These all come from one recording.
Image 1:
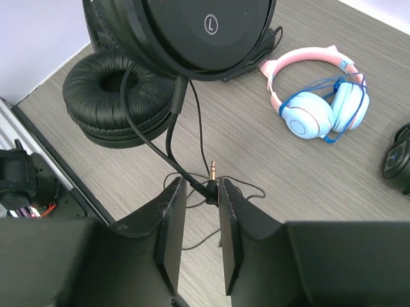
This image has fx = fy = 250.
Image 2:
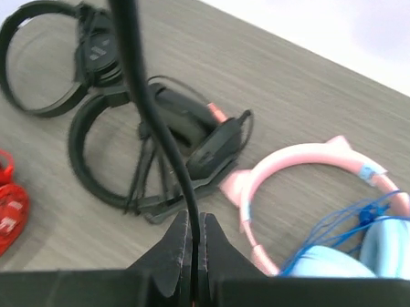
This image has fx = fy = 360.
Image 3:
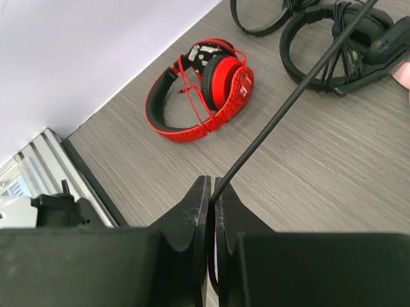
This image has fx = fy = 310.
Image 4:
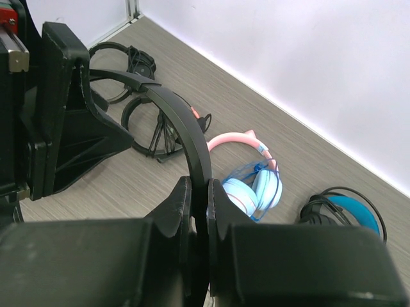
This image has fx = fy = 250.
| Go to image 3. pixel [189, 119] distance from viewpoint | 54.3 centimetres |
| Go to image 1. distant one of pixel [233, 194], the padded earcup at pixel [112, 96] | the padded earcup at pixel [112, 96] |
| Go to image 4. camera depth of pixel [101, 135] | 17.1 centimetres |
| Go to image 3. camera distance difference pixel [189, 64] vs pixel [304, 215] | 14.8 centimetres |
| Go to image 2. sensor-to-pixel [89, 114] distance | 41.0 centimetres |
